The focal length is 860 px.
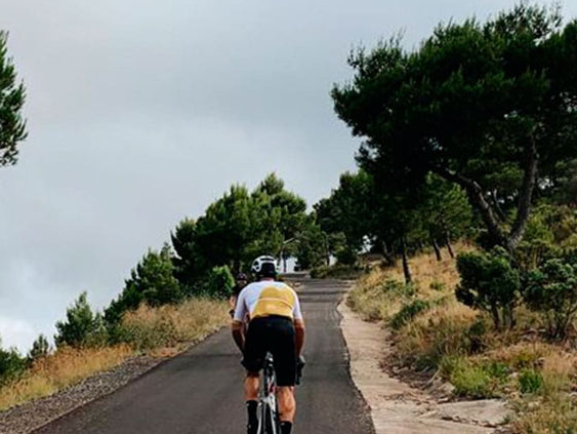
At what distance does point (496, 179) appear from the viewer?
58145 millimetres

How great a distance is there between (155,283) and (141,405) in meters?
34.0

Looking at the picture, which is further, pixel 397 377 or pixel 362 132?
pixel 362 132

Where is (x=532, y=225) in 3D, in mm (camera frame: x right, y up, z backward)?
(10529, -314, -38744)

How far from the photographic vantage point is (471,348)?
18.9 meters

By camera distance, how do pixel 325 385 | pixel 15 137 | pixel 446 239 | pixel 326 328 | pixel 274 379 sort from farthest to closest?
pixel 446 239, pixel 326 328, pixel 15 137, pixel 325 385, pixel 274 379

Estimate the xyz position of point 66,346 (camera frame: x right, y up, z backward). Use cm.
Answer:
(-706, -411, -2701)

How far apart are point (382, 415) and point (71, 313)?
2180 cm

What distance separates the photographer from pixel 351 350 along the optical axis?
2463 centimetres

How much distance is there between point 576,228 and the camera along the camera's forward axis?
4353 cm

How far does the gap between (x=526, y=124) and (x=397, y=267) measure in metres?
44.1

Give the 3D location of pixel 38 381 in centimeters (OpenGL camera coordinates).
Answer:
(-540, -355, -1836)

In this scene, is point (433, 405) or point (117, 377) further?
point (117, 377)

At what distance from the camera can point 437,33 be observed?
90.1ft

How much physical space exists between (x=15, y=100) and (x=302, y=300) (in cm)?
3095

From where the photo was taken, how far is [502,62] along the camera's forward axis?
25619mm

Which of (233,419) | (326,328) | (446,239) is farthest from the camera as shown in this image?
(446,239)

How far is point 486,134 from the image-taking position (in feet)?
84.2

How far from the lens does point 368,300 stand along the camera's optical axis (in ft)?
142

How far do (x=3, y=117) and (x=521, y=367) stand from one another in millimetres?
15346

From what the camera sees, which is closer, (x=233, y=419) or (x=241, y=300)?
(x=241, y=300)

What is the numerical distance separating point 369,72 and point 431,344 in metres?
10.3

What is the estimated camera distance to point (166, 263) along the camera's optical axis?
50.3 metres
